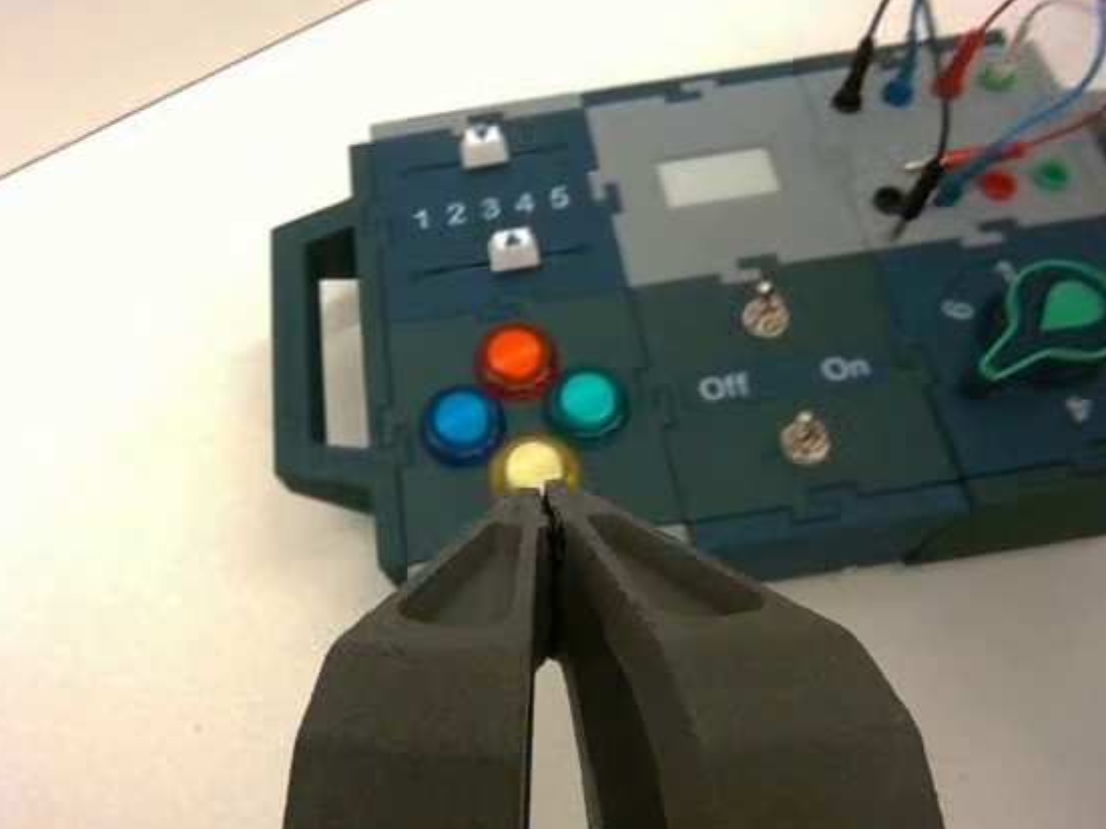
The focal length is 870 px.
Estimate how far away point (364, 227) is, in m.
0.381
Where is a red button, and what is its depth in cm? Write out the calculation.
Location: (514, 356)
Edge pixels: (478, 362), (553, 362)
Apparent size = 553 - 478 = 75 px
Actual size ~ 2.9 cm
Distance from the camera = focal length * actual size / apparent size = 870 * 2.9 / 75 = 33.6 cm
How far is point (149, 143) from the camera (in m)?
0.540
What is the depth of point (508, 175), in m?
0.387
